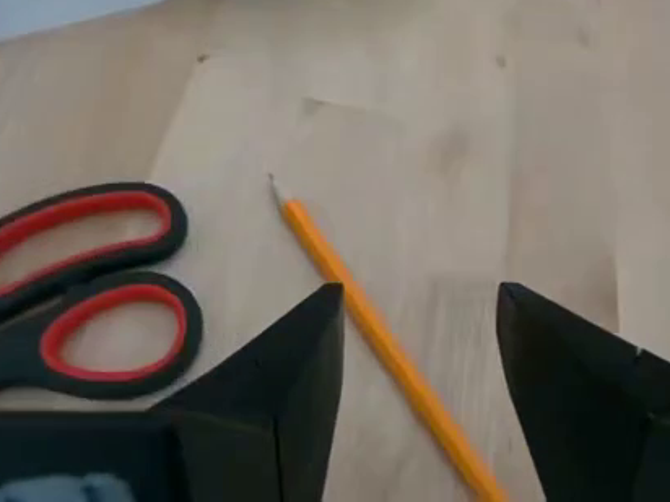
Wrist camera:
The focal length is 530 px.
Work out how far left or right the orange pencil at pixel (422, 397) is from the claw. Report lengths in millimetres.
right 7
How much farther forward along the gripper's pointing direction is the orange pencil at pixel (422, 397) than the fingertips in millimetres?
46
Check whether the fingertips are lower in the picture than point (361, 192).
yes
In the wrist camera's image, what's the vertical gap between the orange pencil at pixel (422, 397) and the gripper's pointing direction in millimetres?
down 63
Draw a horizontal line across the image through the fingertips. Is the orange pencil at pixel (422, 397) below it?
yes
